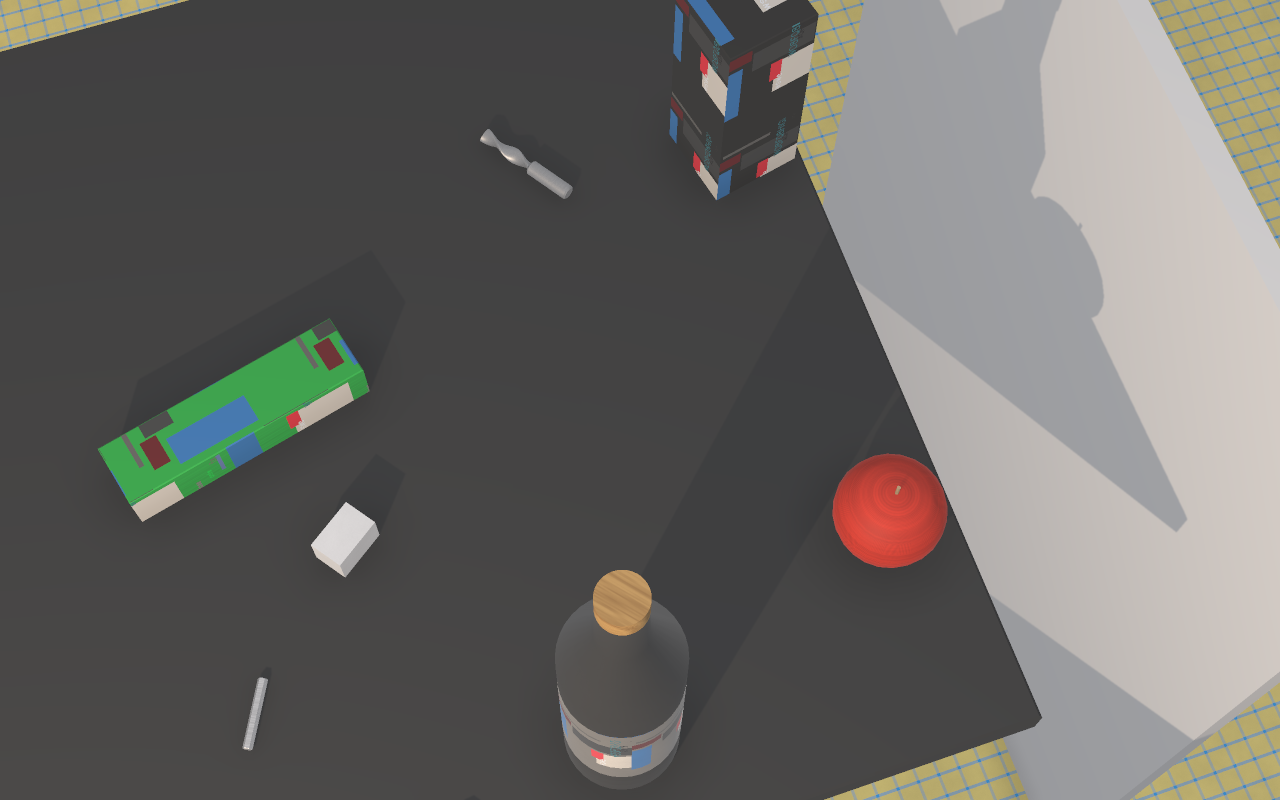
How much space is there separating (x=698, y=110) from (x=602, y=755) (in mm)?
461

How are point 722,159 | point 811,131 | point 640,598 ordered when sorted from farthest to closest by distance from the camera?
point 811,131 > point 722,159 > point 640,598

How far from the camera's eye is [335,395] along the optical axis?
1.313 m

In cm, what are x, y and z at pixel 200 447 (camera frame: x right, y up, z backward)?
(-29.6, -3.2, -128.2)

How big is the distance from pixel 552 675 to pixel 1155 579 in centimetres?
55.5

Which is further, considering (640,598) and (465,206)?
(465,206)

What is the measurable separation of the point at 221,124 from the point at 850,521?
0.560 m

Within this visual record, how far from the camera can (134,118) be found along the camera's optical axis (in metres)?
1.424

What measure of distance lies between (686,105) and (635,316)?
154mm

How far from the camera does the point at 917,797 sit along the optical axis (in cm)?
211.2

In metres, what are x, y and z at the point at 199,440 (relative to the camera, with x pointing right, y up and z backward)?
(-0.297, -0.027, -1.284)

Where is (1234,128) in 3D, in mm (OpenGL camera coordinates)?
(763, 349, -2448)

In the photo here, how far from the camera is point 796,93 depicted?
52.13 inches

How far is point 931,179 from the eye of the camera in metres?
1.788

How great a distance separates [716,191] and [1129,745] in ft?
2.280

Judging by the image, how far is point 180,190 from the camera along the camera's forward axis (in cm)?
140.1

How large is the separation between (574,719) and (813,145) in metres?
1.446

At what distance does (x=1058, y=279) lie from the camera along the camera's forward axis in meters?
1.552

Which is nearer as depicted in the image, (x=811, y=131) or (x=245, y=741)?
(x=245, y=741)

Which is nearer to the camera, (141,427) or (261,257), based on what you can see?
(141,427)

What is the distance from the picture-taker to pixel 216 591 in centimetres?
128.3

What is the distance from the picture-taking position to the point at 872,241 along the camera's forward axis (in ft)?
6.698

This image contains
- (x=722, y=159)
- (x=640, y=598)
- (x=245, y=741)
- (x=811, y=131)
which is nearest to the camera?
(x=640, y=598)
